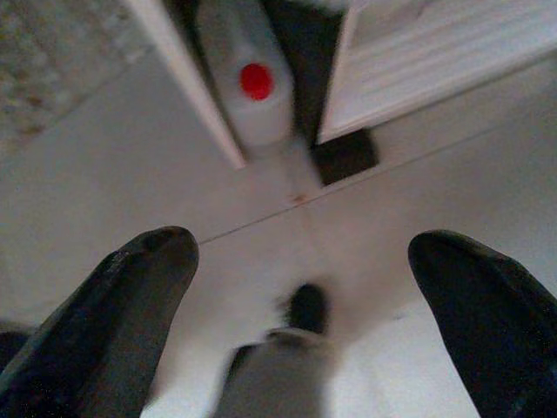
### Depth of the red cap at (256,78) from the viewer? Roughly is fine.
40 centimeters

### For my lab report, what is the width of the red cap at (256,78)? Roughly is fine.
4 centimeters

